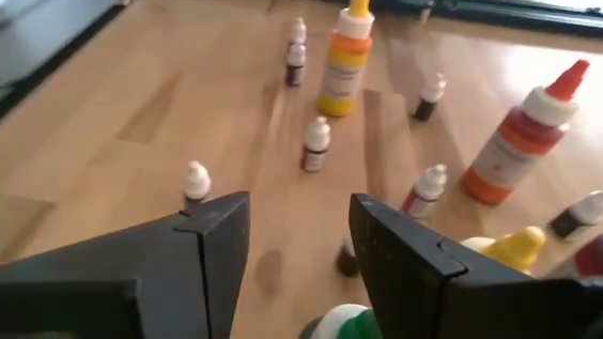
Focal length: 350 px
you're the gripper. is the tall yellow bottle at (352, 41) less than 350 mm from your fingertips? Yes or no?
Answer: Yes.
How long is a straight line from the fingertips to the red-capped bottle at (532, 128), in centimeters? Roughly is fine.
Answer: 20
